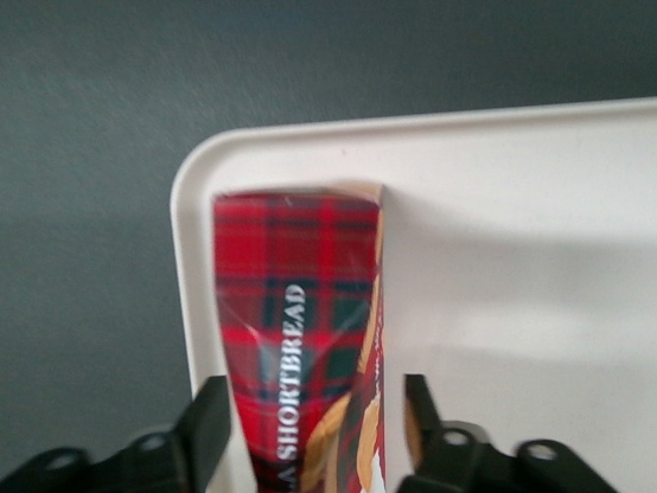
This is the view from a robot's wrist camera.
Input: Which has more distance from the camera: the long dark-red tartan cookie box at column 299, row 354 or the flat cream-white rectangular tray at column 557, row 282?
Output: The more distant is the flat cream-white rectangular tray.
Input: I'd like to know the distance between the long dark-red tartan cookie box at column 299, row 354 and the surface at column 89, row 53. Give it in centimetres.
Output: Roughly 18.1cm in a straight line.
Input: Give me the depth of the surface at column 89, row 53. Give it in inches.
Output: Depth: 8.4in.
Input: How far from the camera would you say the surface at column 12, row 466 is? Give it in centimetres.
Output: I'd estimate 24.4cm.
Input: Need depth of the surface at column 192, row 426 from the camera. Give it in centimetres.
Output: Looks like 12.4cm.
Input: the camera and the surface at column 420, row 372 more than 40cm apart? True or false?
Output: False.
